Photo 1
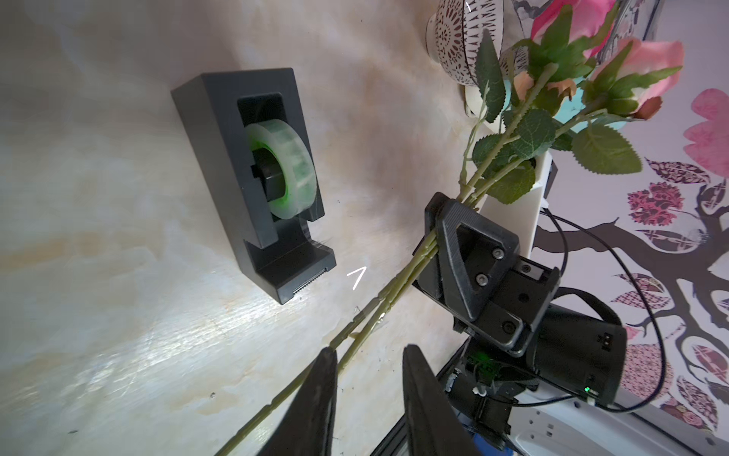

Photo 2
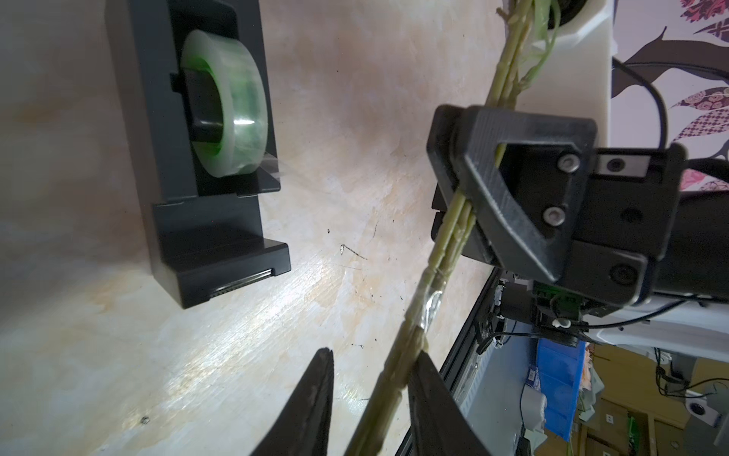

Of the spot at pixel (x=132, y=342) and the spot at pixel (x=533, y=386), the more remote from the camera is the spot at pixel (x=533, y=386).
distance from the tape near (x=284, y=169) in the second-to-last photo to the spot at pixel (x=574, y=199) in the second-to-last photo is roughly 28.2 inches
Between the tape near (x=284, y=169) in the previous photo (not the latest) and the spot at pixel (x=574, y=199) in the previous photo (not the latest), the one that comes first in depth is the tape near (x=284, y=169) in the previous photo (not the latest).
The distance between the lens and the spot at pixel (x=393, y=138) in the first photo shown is 11.2 inches.
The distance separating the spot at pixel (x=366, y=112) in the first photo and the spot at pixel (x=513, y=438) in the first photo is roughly 19.5 inches.
